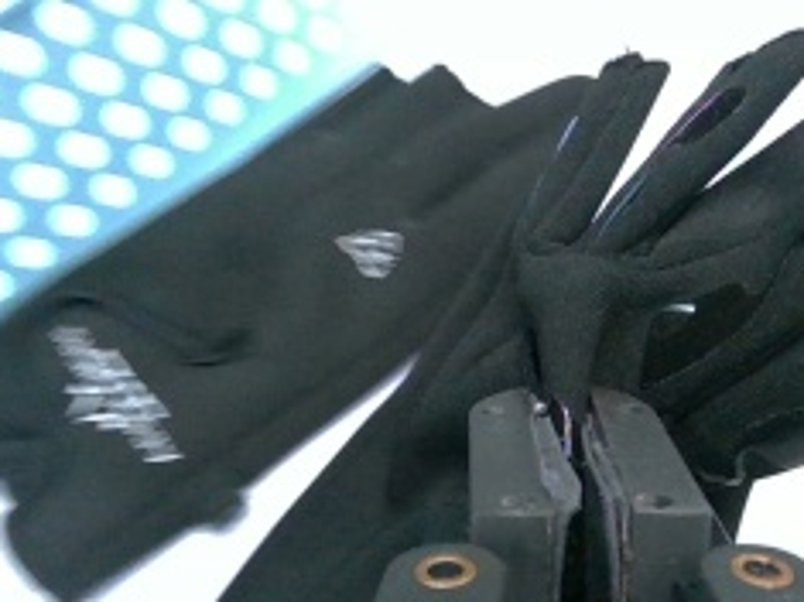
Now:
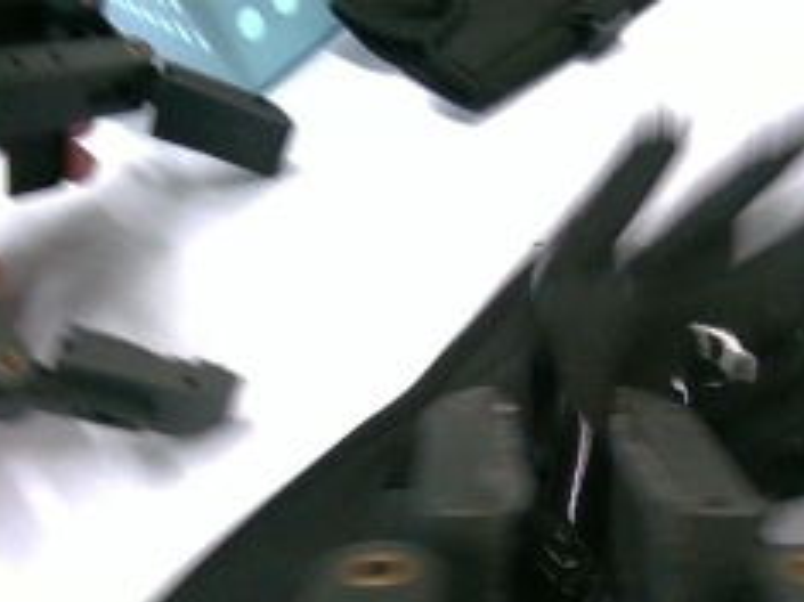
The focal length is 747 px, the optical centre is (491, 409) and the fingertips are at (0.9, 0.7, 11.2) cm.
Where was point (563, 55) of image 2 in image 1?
[185, 516]
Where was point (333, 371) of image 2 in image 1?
out of view
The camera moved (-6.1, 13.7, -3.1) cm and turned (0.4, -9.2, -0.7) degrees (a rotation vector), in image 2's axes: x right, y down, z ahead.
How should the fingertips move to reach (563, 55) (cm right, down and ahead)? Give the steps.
In image 1: (185, 516)
Lens distortion: small
Corrected for the turn = (185, 516) rotated by (-0.4, 9.2, 0.7) degrees = (316, 513)
Shift in y = 513 - 55 = 458 px
Pixels from centre = 513 - 409 = 104 px
Depth = (focal length * move down - pixels from centre * move ahead) / shift = (747 * 13.7 - 104 * (-3.1)) / 458 = (10233.9 - (-322.4)) / 458 = 10556.3 / 458 = 23.0 cm
Right of the camera = (x - centre x) * depth / focal length = (563 - 491) * 23.0 / 747 = 2.2 cm
Down from the camera = (y - centre y) * depth / focal length = (55 - 409) * 23.0 / 747 = -10.9 cm
Offset = (right, down, depth) - fingertips = (2.2, -10.9, 23.0) - (0.9, 0.7, 11.2) = (1.3, -11.6, 11.8) cm
Would the fingertips close on that exact spot? no
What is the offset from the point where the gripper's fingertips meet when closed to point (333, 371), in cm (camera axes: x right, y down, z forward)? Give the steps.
In image 1: out of view, so can't triangulate
Depth by eye: about 19.1 cm
Right of the camera = (x - centre x) * depth / focal length = (333 - 491) * 19.1 / 747 = -4.0 cm
Down from the camera = (y - centre y) * depth / focal length = (371 - 409) * 19.1 / 747 = -1.0 cm
Offset = (right, down, depth) - fingertips = (-4.0, -1.0, 19.1) - (0.9, 0.7, 11.2) = (-4.9, -1.7, 7.9) cm
Would the fingertips close on that exact spot? no
